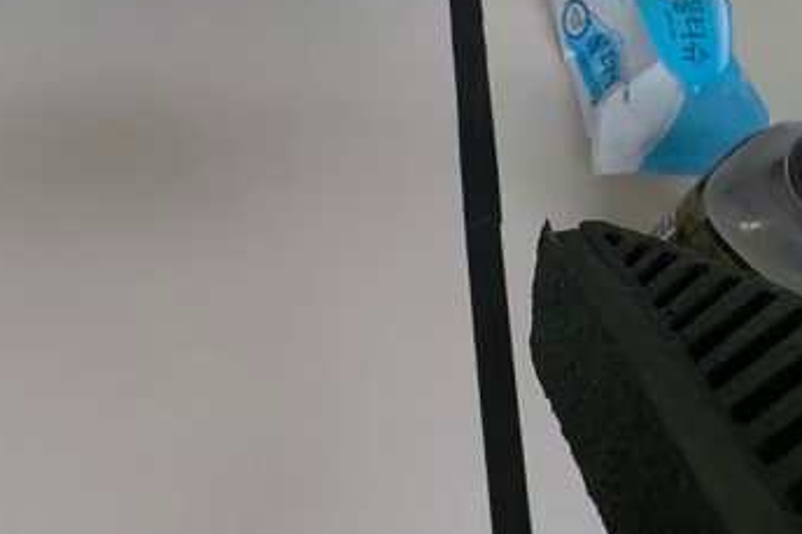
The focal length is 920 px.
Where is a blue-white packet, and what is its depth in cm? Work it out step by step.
Location: (670, 101)
Edges: (574, 77), (730, 36)
Apparent size = sqrt((730 - 574)^2 + (77 - 36)^2) = 161 px
Physical size: about 7.8 cm
Depth = focal length * physical size / apparent size = 920 * 7.8 / 161 = 44.6 cm
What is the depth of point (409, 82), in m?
0.508
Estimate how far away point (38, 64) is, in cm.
50.9
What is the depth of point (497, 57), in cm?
51.6
